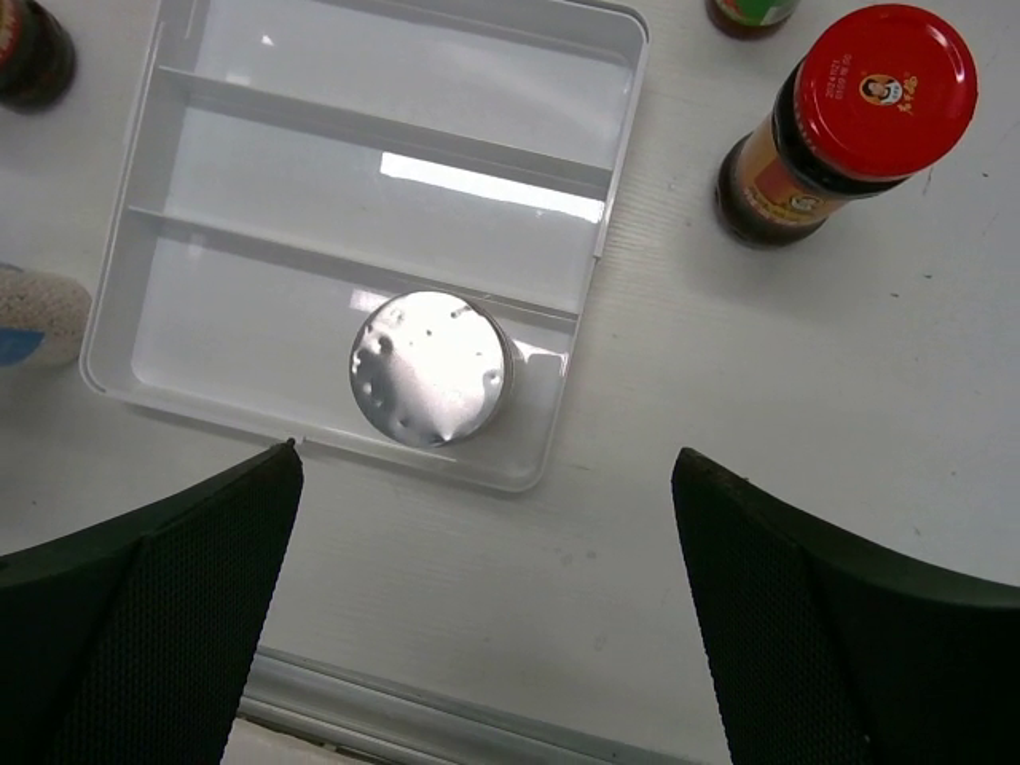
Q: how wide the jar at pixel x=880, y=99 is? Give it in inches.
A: 2.4 inches
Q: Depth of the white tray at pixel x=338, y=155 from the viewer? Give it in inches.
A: 14.7 inches
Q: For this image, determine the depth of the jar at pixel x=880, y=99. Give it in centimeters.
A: 23.4 centimeters
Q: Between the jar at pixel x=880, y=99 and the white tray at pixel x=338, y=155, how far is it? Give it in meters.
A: 0.283 meters
